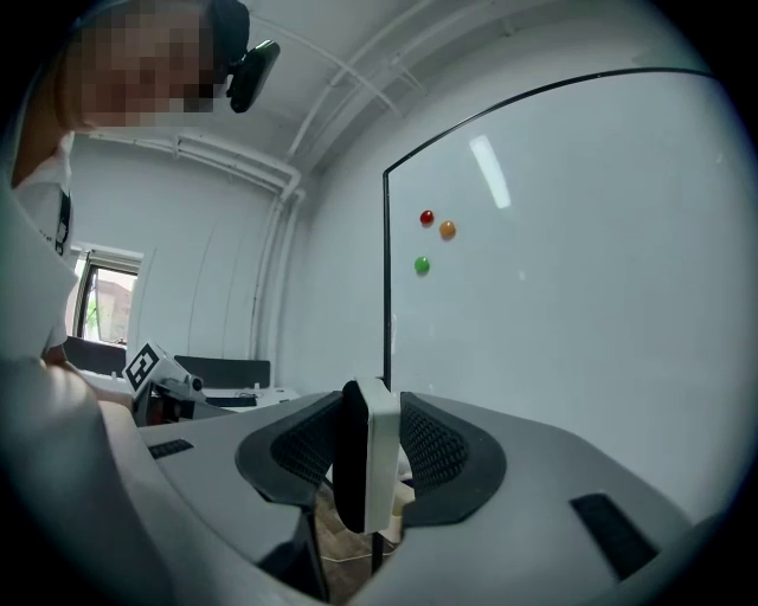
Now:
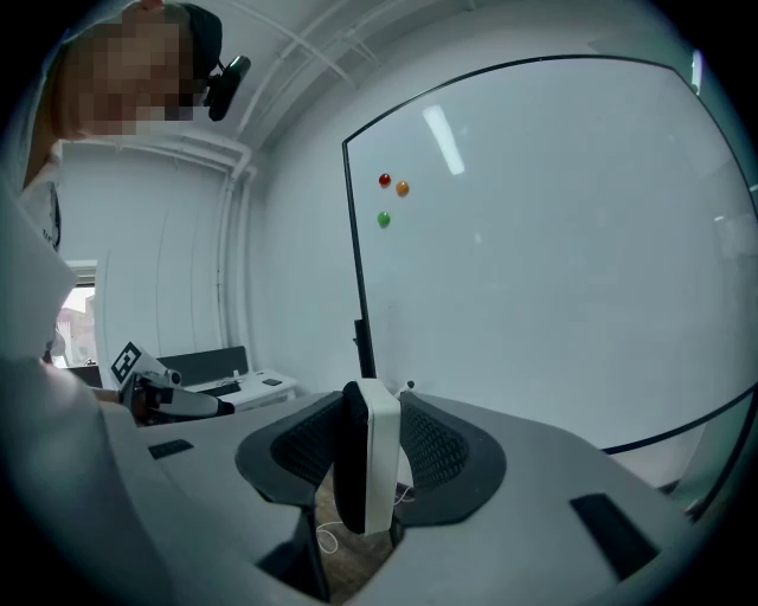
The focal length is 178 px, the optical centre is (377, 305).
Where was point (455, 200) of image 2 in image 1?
[513, 250]
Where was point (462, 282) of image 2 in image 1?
[512, 361]
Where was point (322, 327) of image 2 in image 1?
[348, 359]
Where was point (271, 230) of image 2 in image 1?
[313, 253]
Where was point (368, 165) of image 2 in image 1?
[409, 199]
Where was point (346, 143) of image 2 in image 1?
[387, 173]
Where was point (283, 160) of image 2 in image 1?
[330, 187]
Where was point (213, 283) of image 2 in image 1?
[251, 296]
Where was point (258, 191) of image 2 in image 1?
[305, 214]
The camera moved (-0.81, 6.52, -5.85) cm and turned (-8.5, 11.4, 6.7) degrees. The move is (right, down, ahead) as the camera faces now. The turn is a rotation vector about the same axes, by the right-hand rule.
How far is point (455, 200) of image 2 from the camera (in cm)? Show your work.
Same point in image 1: (513, 250)
Lens distortion: too large to triangulate
Depth by eye ~ 29.2 cm
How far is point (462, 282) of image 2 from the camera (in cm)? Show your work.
Same point in image 1: (512, 361)
Lens distortion: too large to triangulate
Depth by eye ~ 29.9 cm
